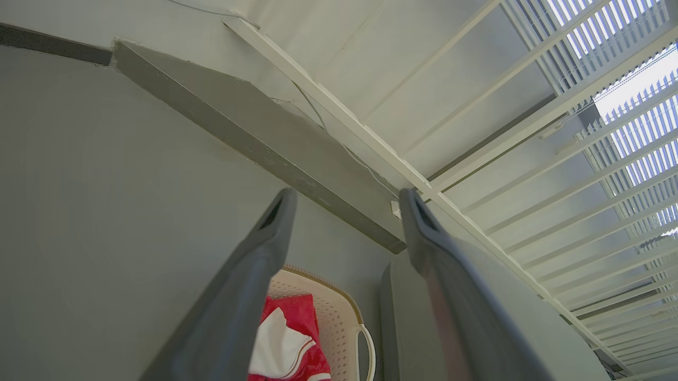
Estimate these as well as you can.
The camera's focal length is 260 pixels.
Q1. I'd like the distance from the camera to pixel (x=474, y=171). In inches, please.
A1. 45.2

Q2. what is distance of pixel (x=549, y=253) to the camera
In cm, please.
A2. 119.0

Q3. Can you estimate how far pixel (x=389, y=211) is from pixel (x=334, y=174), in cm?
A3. 29.1

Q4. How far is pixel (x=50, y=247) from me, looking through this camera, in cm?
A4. 36.4

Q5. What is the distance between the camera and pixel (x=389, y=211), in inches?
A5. 40.7

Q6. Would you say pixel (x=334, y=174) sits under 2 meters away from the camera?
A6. Yes.

